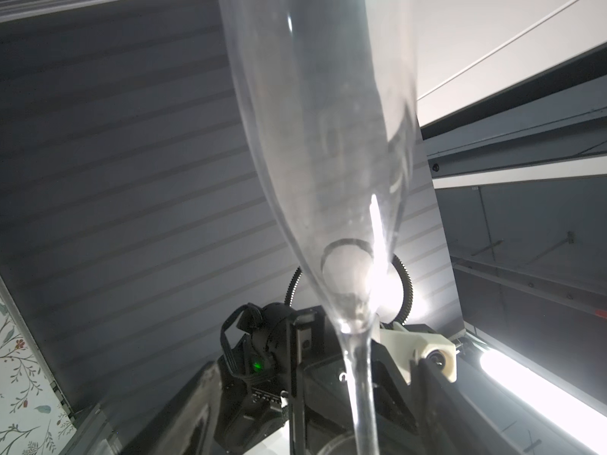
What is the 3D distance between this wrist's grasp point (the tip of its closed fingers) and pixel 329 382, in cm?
7.0

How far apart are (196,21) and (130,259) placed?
493mm

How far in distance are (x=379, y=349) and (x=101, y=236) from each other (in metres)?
0.604

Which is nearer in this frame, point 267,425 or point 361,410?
point 361,410

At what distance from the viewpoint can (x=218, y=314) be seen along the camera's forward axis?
608mm

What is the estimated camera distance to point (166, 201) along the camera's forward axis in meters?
0.568

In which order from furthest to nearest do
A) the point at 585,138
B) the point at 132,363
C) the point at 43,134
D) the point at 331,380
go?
1. the point at 585,138
2. the point at 132,363
3. the point at 43,134
4. the point at 331,380

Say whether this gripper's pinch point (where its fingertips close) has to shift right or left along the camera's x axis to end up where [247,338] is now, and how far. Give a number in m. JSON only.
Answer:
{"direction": "left", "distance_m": 0.062}

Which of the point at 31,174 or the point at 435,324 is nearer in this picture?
the point at 31,174

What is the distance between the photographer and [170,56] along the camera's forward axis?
54.7 cm

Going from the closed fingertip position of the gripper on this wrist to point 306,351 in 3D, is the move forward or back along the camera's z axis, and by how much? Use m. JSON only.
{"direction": "forward", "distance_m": 0.083}

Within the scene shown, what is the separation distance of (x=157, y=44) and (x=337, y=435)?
688mm

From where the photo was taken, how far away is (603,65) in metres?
1.225

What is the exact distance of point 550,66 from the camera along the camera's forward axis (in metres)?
1.229

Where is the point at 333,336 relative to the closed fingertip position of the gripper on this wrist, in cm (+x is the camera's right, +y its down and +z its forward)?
(1.9, 2.5, 9.7)

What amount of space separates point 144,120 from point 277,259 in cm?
39.6

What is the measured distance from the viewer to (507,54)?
4.433ft

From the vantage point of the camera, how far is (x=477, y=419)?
0.205ft

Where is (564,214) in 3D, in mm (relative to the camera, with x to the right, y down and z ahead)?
(2044, -95, 1881)

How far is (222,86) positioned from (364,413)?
2.040 ft

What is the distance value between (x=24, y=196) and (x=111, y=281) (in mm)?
214

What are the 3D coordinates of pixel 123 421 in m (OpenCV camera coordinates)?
(-0.403, 0.407, 0.593)

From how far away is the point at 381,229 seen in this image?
8.9 cm

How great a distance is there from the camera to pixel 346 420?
140mm

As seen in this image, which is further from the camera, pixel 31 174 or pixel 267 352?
pixel 31 174

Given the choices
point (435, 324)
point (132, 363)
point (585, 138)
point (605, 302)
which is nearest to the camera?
point (132, 363)

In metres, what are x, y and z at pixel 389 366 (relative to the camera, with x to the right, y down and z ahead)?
(0.057, 0.086, 0.165)
